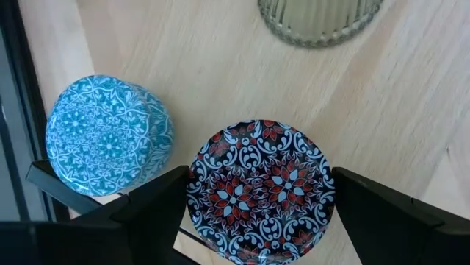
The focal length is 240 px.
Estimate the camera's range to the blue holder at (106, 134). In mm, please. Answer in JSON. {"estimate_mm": 119}
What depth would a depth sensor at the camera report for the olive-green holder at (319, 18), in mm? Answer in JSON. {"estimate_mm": 132}
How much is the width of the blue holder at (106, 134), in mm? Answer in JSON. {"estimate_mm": 67}
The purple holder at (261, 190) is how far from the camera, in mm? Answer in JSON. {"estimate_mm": 96}
